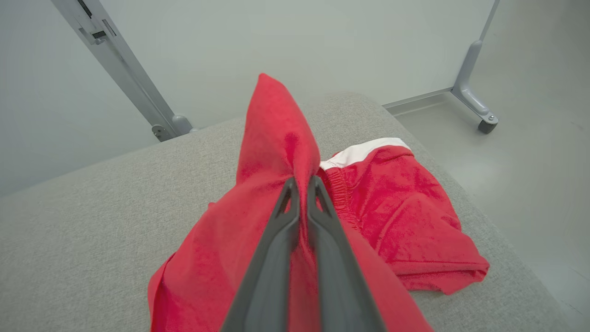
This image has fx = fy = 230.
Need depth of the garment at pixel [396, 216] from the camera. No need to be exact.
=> around 22 centimeters
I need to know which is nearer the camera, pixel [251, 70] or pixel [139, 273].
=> pixel [139, 273]
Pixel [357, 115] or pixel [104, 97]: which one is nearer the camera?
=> pixel [357, 115]
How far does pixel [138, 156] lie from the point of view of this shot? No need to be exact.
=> around 37 centimeters
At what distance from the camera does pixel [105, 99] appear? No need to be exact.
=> around 50 centimeters
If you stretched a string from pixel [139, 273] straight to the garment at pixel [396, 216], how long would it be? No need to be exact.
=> around 28 centimeters
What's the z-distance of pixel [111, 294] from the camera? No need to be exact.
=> around 23 centimeters
